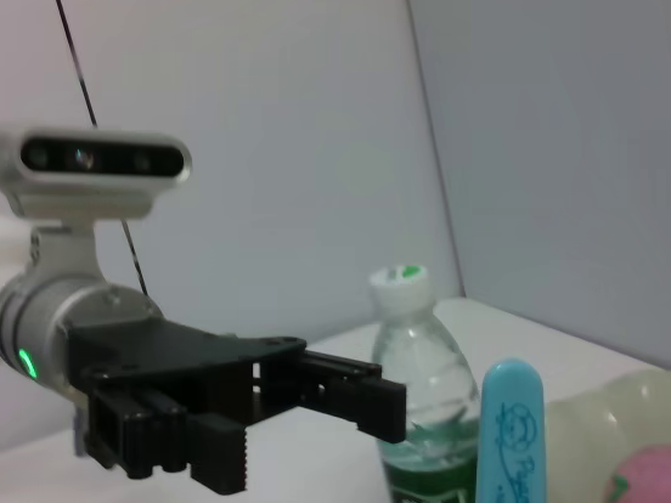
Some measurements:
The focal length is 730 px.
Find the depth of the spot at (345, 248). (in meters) 0.843
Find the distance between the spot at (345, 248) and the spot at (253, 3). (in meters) 0.281
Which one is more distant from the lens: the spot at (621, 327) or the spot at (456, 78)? spot at (456, 78)
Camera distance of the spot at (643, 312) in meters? 0.611
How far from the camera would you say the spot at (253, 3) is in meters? 0.771
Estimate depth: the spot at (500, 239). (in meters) 0.773
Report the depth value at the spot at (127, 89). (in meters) 0.753
